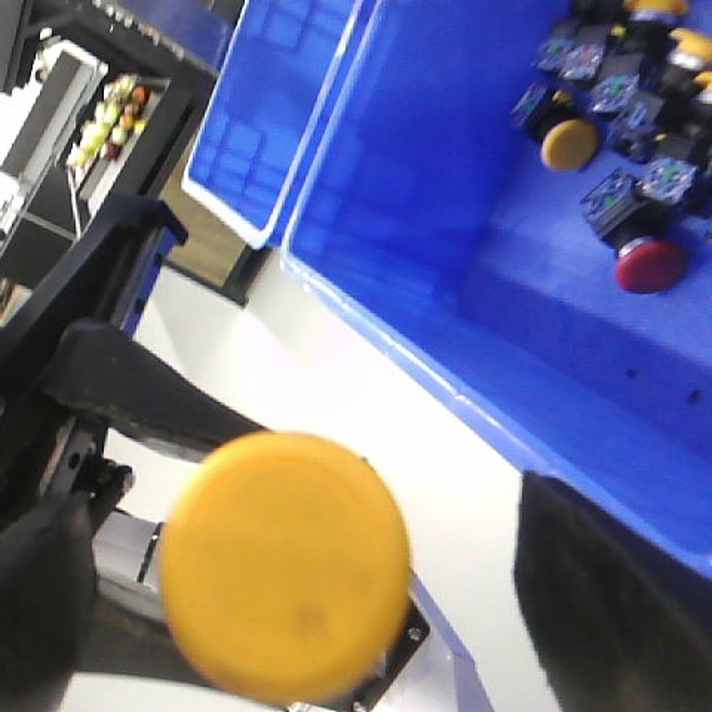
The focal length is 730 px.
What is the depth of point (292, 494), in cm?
10.8
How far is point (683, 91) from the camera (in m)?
0.43
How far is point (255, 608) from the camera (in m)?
0.10
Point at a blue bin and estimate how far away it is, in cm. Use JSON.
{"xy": [433, 230], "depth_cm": 59.1}
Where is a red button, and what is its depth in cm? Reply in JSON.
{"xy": [654, 266], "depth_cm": 42.3}
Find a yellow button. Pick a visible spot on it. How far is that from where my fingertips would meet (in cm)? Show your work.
Where the fingertips would meet: pixel (308, 539), depth ≈ 11.7 cm
Yellow button: pixel (285, 552), depth ≈ 10.5 cm
Ahead = object depth - fingertip depth = 10.5 - 11.7 = -1.2 cm
Right of the fingertips ≈ -0.4 cm
Down from the fingertips ≈ -0.1 cm
Straight-line distance = sqrt(ahead^2 + right^2 + down^2) = sqrt((-1.2)^2 + (-0.4)^2 + (-0.1)^2) = 1.3 cm
